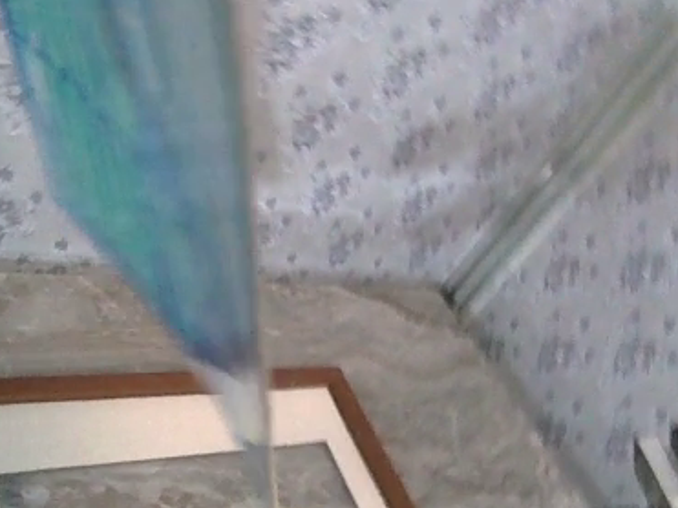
Now determine: point (322, 483) or point (633, 143), which is farther from the camera? Answer: point (633, 143)
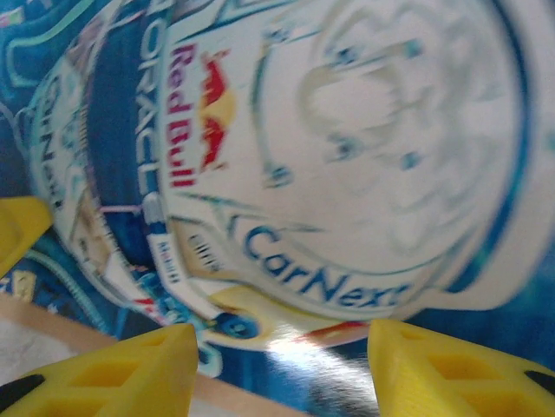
Now determine: point (179, 330) or point (18, 384), which is farther from the camera? Answer: point (179, 330)
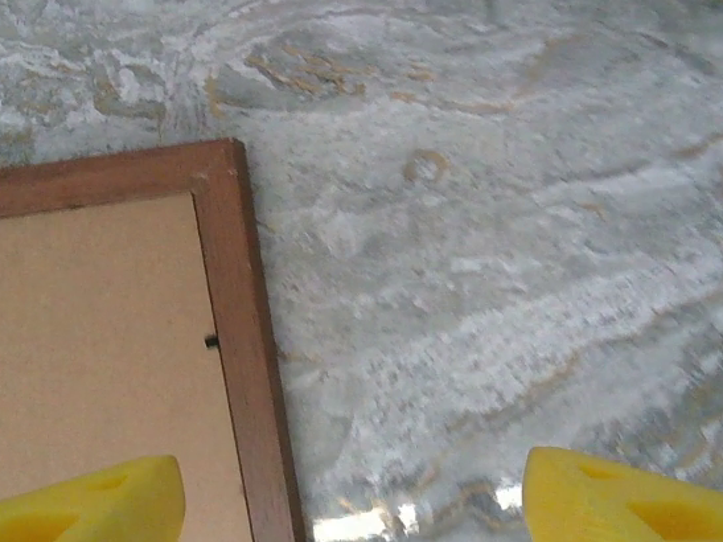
Now determine: point (365, 156) or point (691, 529), which is farther from the camera? Answer: point (365, 156)
